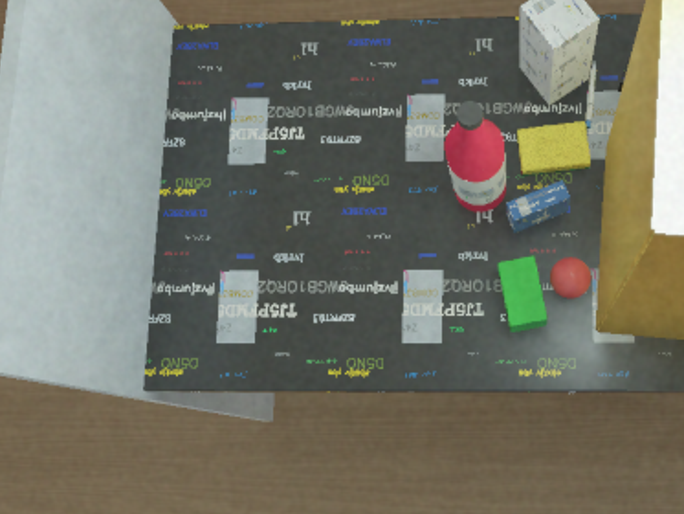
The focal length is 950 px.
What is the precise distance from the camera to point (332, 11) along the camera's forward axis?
2292 millimetres

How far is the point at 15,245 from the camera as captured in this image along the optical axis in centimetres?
106.1

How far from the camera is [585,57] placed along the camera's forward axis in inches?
50.79

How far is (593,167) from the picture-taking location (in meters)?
1.350

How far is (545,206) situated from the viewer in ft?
4.189

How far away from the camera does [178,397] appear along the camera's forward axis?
5.059 feet

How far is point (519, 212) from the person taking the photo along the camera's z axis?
1282 millimetres

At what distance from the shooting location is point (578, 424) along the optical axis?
78.13 inches

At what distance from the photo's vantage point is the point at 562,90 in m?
1.356
